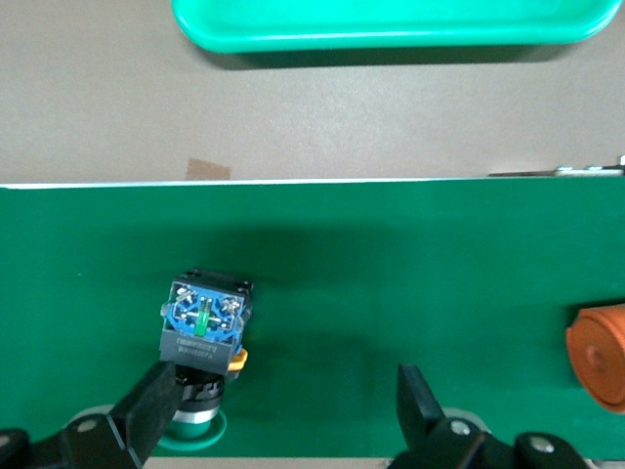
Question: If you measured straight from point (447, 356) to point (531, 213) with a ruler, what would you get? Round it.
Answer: 8 centimeters

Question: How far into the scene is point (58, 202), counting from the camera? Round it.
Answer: 19 centimeters

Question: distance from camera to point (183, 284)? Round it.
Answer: 17 centimeters

